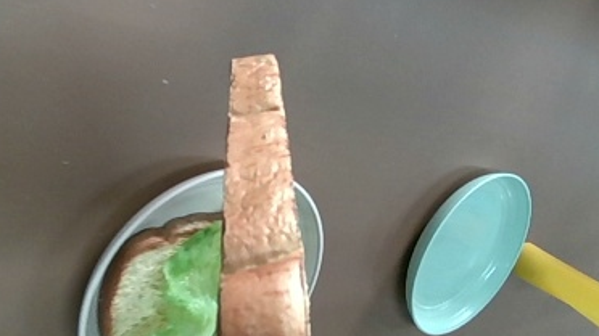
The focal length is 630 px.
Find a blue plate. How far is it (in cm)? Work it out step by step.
Location: (467, 249)
Endpoints: (418, 325), (517, 177)
Span in pixels = sqrt((517 - 418)^2 + (325 - 177)^2) = 178 px
Physical span ≈ 19.3 cm
Distance from the camera = focal length * physical span / span in pixels = 630 * 19.3 / 178 = 68.3 cm
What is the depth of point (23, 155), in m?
0.35
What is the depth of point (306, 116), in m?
0.48
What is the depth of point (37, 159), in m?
0.36
